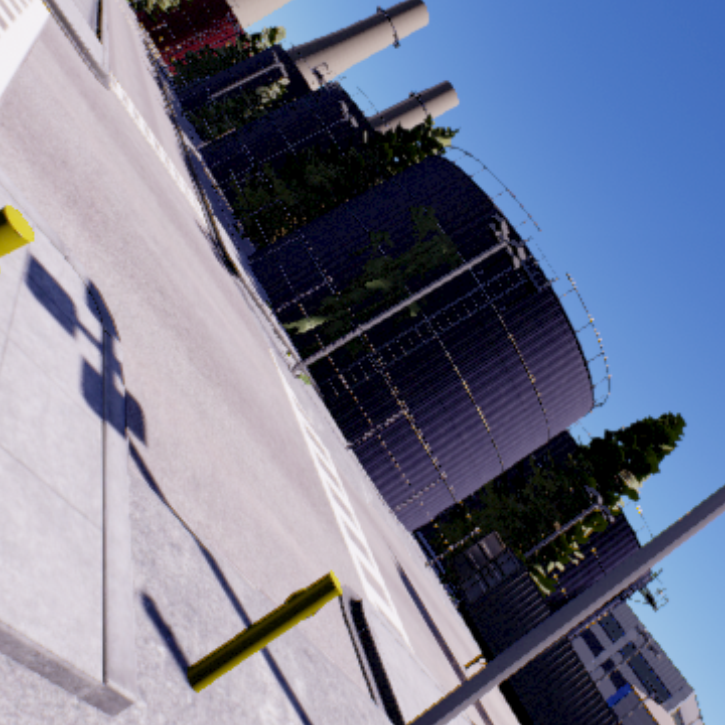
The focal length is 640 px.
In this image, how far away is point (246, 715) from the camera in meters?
6.61

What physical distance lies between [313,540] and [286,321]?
62.4 feet

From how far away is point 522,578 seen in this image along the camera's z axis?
76.7 ft

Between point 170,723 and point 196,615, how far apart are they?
1376mm

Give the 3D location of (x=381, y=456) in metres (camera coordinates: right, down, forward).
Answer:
(1.11, 4.15, 31.62)

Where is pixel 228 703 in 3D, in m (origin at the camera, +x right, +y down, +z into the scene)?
(-1.09, 2.88, 6.40)

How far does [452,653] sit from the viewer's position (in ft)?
83.3

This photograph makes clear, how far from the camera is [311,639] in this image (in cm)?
1013

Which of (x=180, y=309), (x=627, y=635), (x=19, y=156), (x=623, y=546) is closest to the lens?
(x=19, y=156)

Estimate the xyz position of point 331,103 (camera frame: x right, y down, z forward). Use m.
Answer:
(-2.44, -20.78, 49.61)

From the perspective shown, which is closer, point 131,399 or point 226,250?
point 131,399

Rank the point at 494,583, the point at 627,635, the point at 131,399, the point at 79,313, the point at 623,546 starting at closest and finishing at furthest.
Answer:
the point at 79,313, the point at 131,399, the point at 494,583, the point at 623,546, the point at 627,635

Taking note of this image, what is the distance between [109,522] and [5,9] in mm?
12972

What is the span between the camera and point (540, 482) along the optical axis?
135 ft

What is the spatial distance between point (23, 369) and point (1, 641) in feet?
7.48

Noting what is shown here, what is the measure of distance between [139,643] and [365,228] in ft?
95.7

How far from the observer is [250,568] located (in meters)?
9.30

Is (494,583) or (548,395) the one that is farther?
(548,395)

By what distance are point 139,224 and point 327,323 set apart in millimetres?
17001

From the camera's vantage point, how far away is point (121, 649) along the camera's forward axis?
16.2 feet

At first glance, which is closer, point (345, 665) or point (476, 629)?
point (345, 665)

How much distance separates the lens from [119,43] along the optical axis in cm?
3714

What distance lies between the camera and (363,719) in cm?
994
